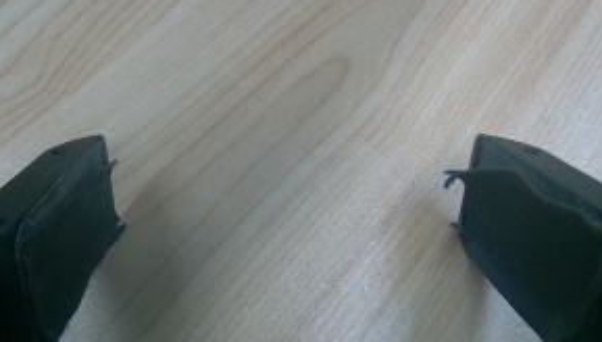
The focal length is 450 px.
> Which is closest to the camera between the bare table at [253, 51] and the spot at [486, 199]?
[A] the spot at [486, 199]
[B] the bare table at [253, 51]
A
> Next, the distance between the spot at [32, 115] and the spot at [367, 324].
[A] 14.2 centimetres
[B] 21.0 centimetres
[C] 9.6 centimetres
C
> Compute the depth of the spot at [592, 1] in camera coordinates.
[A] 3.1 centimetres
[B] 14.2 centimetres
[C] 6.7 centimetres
B
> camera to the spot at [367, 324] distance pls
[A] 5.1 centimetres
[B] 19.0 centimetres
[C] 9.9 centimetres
C
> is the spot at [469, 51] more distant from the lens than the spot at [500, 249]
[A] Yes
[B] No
A
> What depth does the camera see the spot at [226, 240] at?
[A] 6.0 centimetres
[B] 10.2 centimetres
B
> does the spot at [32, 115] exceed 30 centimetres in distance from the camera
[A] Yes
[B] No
B
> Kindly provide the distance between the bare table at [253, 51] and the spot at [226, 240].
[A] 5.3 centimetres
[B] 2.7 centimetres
A
